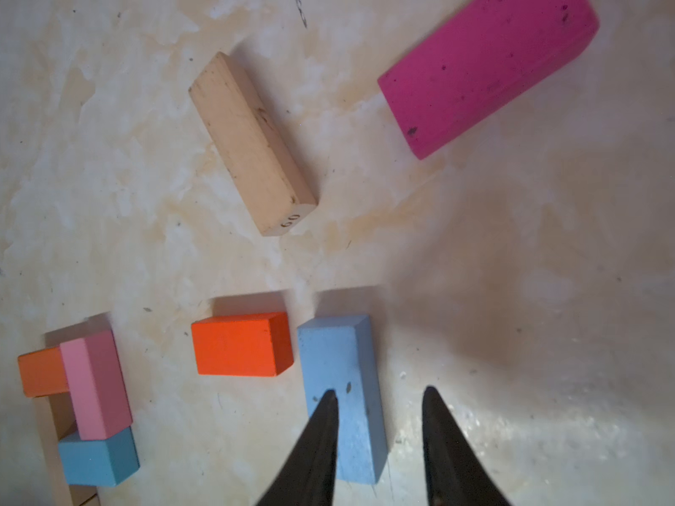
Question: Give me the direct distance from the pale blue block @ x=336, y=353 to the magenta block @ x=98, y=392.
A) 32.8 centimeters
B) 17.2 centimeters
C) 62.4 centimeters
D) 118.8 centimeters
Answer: B

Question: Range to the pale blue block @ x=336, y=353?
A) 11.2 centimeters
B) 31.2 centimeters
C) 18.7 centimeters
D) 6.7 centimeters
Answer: A

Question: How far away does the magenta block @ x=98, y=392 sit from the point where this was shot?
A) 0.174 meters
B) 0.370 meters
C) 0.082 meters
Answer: A

